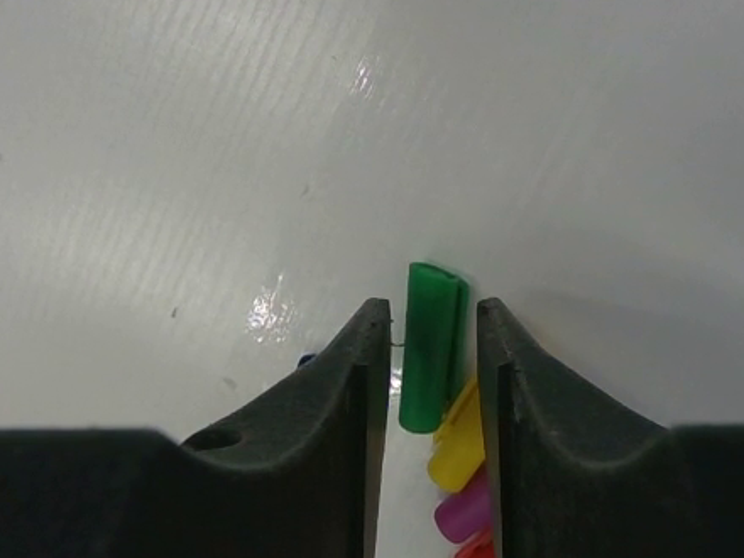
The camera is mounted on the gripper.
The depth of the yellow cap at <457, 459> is 6.5 inches.
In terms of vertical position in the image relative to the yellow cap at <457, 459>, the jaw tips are further up.
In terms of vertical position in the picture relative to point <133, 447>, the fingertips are further up.
